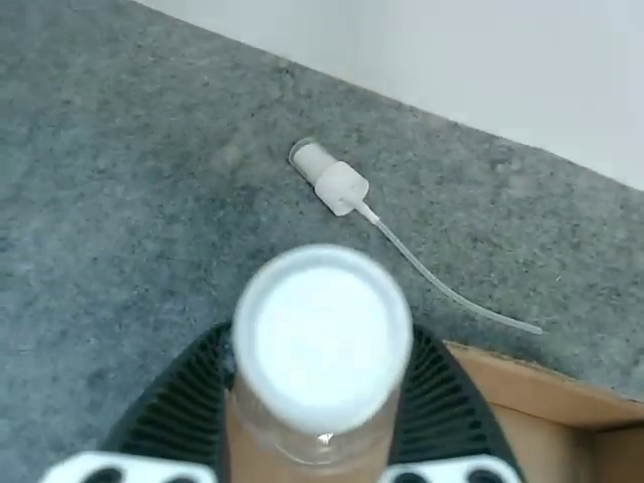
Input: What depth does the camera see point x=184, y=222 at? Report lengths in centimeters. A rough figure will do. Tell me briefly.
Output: Point x=184, y=222 sits 23 cm from the camera.
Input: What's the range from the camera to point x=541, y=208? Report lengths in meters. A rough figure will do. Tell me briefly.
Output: Point x=541, y=208 appears at a camera distance of 0.23 m.
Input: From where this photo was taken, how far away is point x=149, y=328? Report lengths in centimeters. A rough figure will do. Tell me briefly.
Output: Point x=149, y=328 is at a depth of 20 cm.
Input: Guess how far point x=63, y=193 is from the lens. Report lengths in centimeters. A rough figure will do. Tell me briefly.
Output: Point x=63, y=193 is at a depth of 23 cm.
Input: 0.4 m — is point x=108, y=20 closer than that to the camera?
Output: Yes
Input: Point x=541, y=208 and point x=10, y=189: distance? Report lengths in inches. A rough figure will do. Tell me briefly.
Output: Measured in 3D, the distance from point x=541, y=208 to point x=10, y=189 is 11 in.
